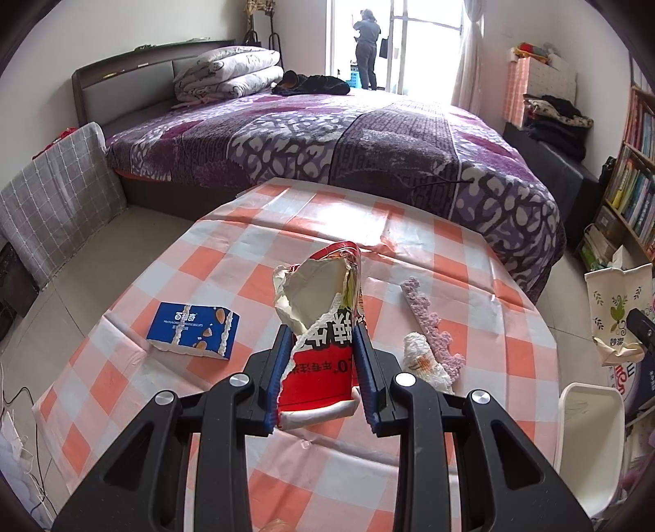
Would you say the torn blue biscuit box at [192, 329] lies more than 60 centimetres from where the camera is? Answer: no
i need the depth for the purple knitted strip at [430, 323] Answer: roughly 0.26 metres
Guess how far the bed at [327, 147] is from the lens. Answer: roughly 0.49 metres
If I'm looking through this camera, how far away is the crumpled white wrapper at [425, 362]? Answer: roughly 0.21 metres
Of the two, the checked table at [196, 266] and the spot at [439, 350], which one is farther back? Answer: the checked table at [196, 266]
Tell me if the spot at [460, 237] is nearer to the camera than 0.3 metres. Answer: no
